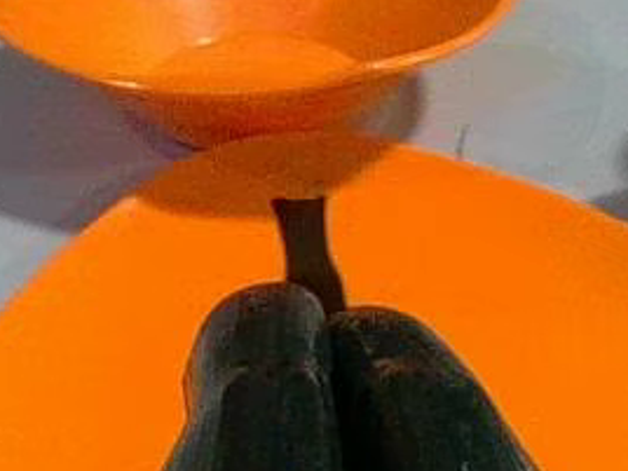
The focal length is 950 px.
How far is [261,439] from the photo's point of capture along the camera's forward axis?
67 millimetres

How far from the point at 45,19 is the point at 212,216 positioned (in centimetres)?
11.0

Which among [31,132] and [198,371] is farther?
[31,132]

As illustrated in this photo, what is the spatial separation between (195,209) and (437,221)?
0.244 feet

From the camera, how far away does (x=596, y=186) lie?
0.32 m

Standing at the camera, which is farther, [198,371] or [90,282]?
[90,282]

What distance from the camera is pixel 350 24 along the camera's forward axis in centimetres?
38.8

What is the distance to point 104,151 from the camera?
34.0 centimetres

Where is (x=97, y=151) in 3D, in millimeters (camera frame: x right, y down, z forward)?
(-79, -31, 340)

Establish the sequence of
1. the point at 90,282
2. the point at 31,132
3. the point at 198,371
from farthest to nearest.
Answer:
the point at 31,132
the point at 90,282
the point at 198,371

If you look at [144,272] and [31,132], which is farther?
[31,132]

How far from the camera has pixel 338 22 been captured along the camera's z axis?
39.2 cm

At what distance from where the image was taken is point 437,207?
296 mm

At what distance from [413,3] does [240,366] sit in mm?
315

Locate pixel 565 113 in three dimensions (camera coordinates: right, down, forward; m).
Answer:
(0.093, -0.045, 0.359)

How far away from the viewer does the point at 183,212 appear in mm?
292

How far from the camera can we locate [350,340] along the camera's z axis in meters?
0.09

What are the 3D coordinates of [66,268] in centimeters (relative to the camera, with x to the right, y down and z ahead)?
(-7.2, 1.0, 26.9)

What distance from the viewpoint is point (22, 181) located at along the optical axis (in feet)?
1.07

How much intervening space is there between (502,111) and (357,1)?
7.8cm

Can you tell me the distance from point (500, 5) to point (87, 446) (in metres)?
0.19

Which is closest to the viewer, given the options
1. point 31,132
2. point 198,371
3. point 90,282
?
point 198,371

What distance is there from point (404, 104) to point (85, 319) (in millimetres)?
163
